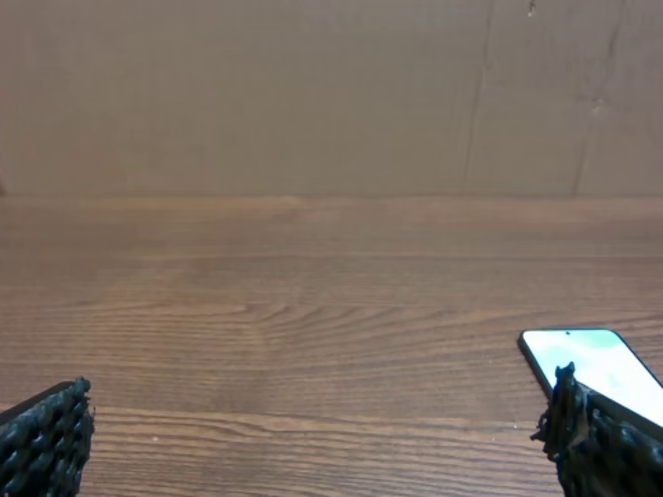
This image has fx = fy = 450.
1. distance from fingertips to the phone, in millimetres? Number only.
314
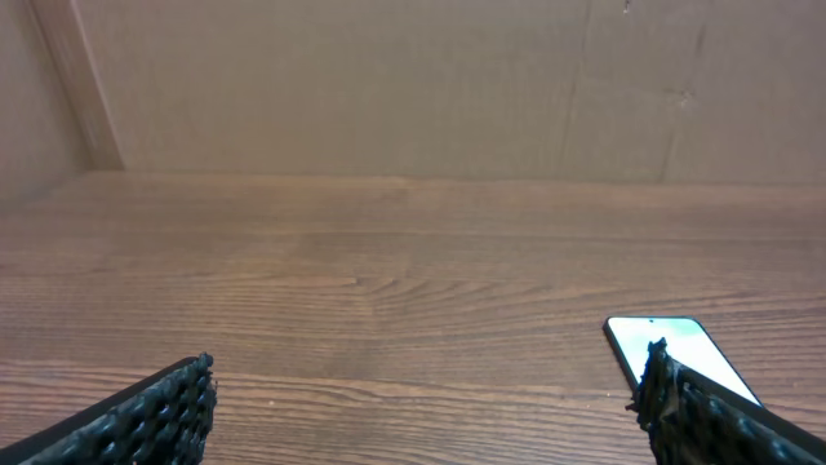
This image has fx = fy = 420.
2. distance from fingertips to the phone, in millimetres? Number only.
300
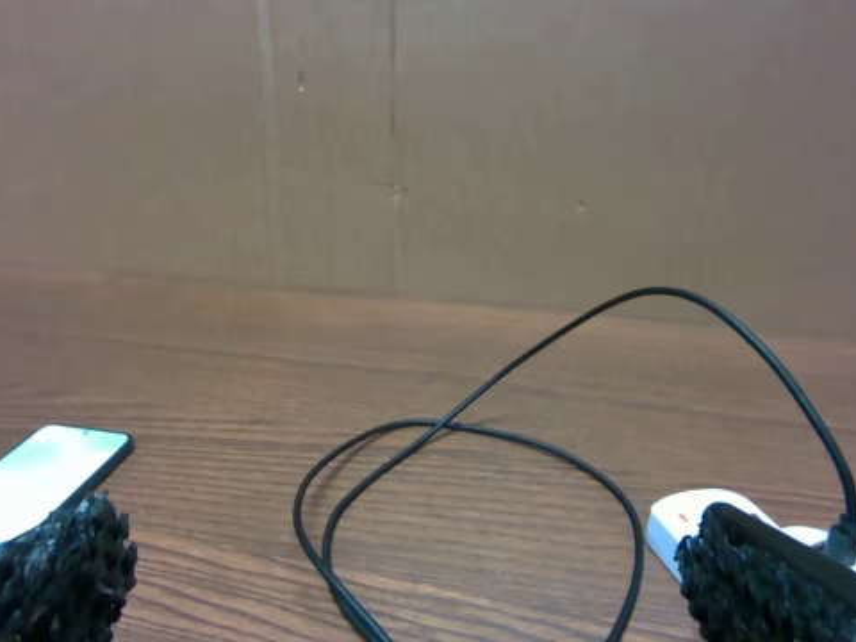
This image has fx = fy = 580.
3. distance from fingertips to the phone near x=68, y=457, in millimetres? Number only.
380
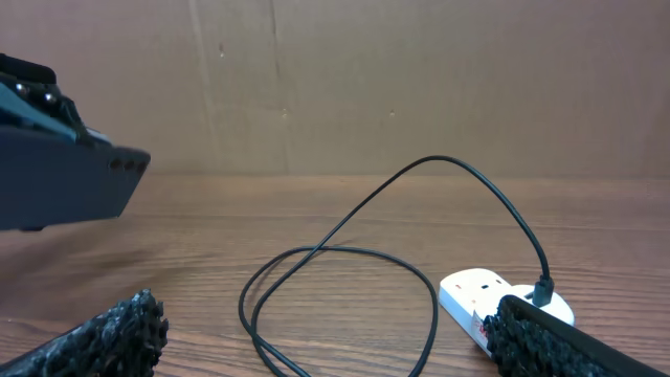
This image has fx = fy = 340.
4. distance from fingertips to the black plug, in millimetres? Number only.
226
